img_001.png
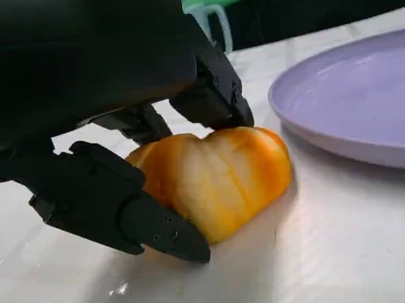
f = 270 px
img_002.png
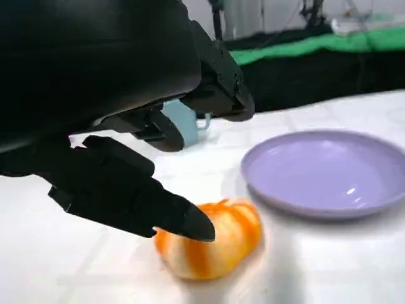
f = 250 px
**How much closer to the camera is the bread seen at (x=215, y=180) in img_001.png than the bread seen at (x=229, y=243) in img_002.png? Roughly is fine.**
0.08 m.

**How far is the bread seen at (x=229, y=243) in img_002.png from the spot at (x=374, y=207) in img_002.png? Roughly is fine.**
Around 0.14 m.

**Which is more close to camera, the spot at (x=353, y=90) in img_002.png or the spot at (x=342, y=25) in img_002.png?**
The spot at (x=353, y=90) in img_002.png.

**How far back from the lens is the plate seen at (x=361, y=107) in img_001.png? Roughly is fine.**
Around 0.20 m.

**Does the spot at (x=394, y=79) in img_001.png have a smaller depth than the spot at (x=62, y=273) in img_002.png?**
Yes.

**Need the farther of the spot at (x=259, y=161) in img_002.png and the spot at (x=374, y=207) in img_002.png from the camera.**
The spot at (x=259, y=161) in img_002.png.

